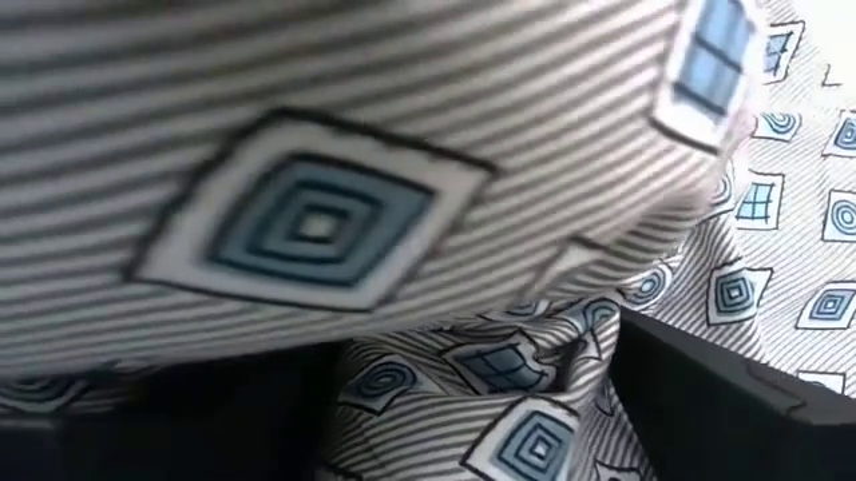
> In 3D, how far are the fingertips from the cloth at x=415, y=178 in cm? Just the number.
7.0
